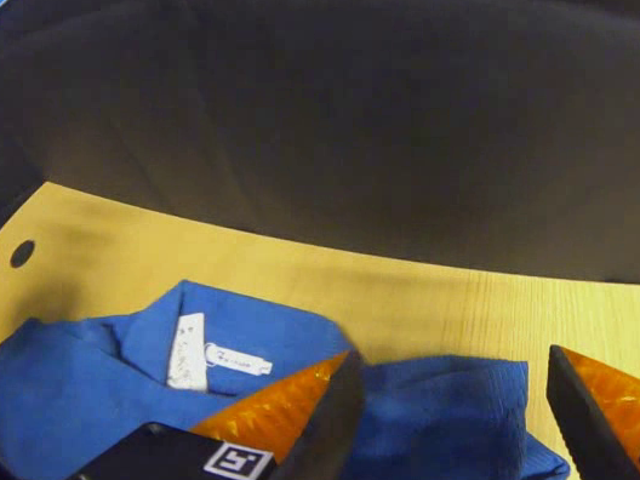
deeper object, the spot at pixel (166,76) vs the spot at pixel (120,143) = spot at pixel (120,143)
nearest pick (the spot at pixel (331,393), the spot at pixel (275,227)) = spot at pixel (331,393)
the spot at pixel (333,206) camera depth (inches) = 11.9
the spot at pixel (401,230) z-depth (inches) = 11.7
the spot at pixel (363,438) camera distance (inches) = 8.5
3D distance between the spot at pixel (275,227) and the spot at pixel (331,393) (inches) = 9.9
